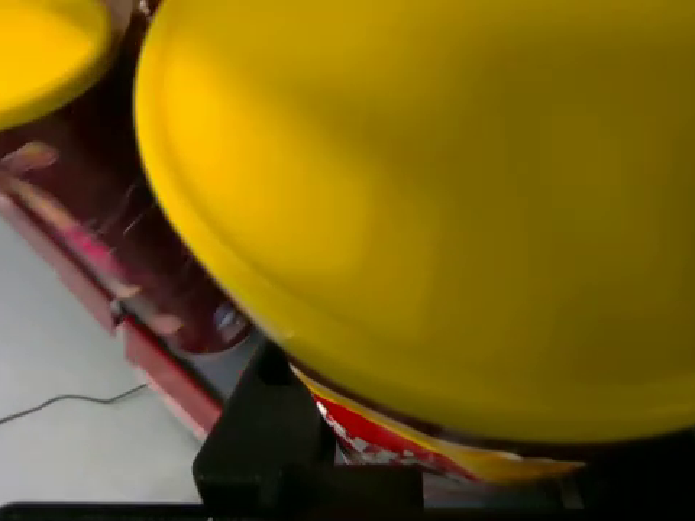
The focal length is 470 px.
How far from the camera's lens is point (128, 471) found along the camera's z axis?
1206 mm

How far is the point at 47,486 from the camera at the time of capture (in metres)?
1.220

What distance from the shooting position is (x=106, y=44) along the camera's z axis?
0.150 meters

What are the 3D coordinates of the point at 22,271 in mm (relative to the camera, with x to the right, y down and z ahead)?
(-943, 32, 1484)

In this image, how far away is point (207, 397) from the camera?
308mm

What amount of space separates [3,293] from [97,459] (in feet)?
1.932

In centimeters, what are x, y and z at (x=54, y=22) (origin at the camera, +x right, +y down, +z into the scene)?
(-9.0, -7.3, 15.6)

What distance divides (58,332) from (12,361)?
131mm

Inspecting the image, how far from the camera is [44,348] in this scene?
1.369 metres

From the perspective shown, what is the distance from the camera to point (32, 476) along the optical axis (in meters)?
1.235

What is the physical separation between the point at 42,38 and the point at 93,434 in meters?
1.331

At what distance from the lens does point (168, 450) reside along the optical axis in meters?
1.209

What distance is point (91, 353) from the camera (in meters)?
1.344

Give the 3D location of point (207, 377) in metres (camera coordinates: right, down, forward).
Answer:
(-0.088, 0.075, 0.314)

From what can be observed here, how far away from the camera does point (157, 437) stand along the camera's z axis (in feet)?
4.028
